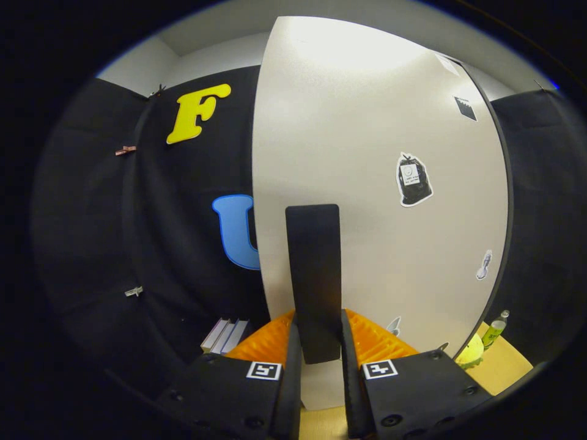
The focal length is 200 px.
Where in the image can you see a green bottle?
(495,330)

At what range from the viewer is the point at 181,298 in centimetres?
72.2

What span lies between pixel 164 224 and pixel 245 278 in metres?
0.41

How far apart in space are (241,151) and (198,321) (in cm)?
85.5

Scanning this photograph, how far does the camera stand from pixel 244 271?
70.2 centimetres

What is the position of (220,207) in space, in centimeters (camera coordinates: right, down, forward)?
(-26.0, -5.2, 67.8)

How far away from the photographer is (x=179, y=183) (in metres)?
0.68

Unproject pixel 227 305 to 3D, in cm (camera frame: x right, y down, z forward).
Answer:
(-28.3, 38.9, 71.9)

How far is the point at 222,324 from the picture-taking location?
454mm

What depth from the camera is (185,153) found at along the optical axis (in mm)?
676

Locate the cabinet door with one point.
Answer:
[379, 201]

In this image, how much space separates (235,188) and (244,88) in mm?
507

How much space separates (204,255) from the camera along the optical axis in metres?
0.70

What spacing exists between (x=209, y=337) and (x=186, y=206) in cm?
52.7

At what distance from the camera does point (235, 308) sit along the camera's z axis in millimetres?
719

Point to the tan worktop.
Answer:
(504, 366)

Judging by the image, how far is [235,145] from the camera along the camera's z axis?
0.67 meters
